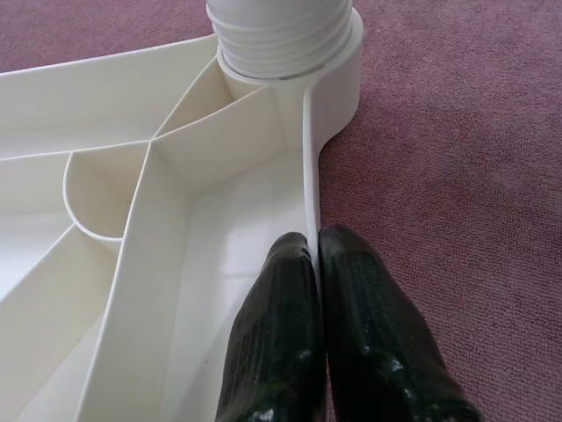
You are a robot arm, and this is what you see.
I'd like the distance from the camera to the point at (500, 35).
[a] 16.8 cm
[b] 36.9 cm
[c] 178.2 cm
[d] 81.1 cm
[a] 16.8 cm

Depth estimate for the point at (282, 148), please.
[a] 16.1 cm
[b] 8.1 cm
[a] 16.1 cm

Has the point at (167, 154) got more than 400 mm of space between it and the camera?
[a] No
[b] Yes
[a] No

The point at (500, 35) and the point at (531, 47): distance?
1.6 cm

